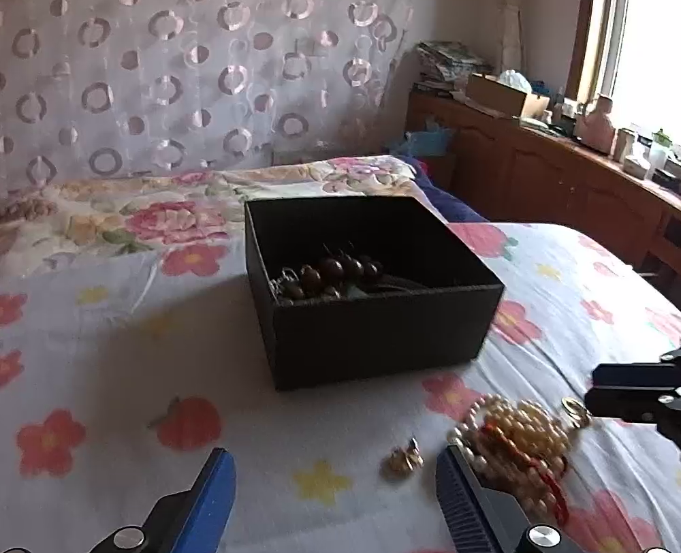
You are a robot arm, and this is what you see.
Compared to the spot at (667, 475), how much farther from the lens is the spot at (524, 135)? Roughly is fine.
136 cm.
Along the viewing direction, how far away is the spot at (68, 291)? Roughly is fine.
28 cm.
How much distance lies between the spot at (68, 291) and the spot at (627, 443), point to point? Roughly is fine.
40 cm.
Is the spot at (452, 126) less than 100 cm out from the lens?
No.
